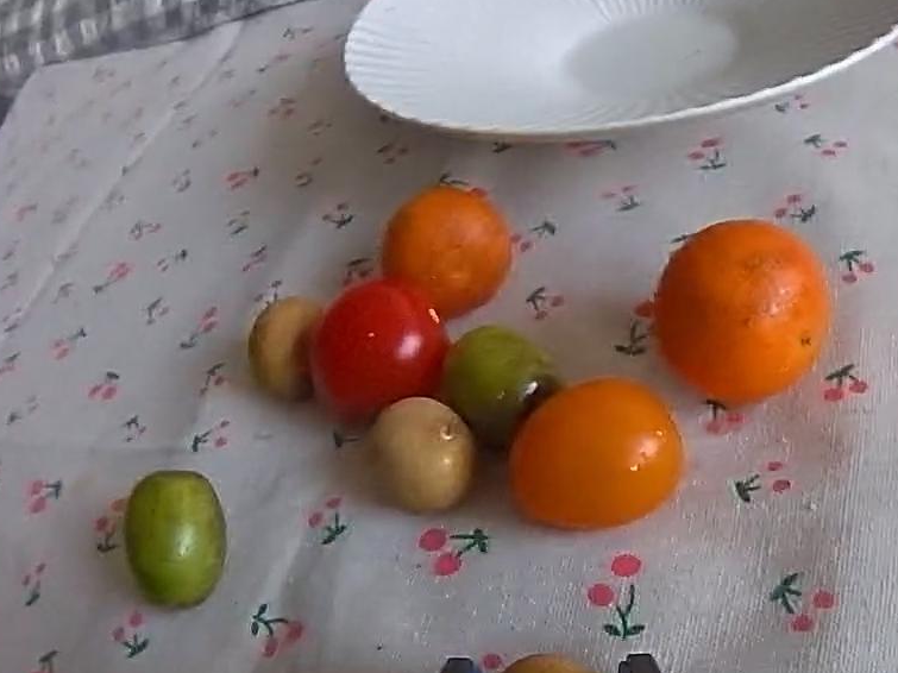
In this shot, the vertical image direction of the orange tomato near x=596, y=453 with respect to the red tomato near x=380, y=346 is down.
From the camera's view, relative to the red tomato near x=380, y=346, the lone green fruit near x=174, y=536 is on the left.
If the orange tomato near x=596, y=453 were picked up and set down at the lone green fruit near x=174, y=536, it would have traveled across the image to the left.
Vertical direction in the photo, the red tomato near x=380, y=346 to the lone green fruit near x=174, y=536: down.
